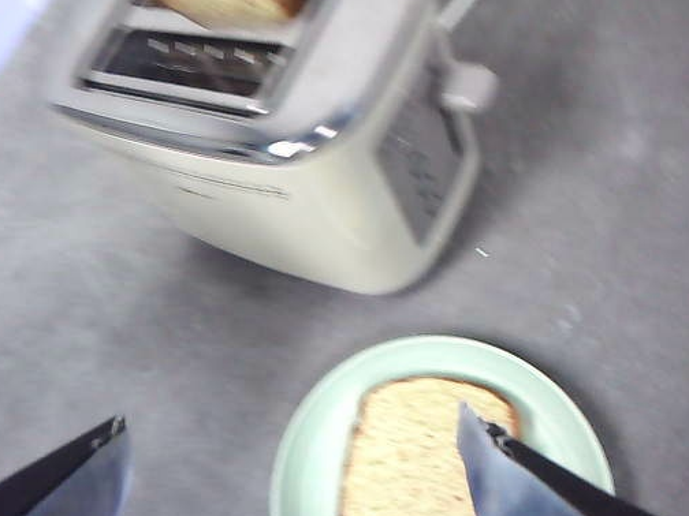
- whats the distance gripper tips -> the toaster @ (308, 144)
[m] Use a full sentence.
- From the fingertips, the distance to the toaster @ (308, 144) comes to 0.211 m.
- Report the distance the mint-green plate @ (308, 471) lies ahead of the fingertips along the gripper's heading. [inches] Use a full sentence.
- Depth-wise, along the approach, the mint-green plate @ (308, 471) lies in front of the fingers by 9.4 in.
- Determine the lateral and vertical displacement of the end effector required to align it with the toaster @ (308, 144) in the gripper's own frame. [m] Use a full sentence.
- The gripper should go 0.005 m to the right and 0.040 m up.
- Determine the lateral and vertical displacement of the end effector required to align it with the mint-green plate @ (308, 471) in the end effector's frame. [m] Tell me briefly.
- Shift 0.007 m to the right and 0.181 m down.
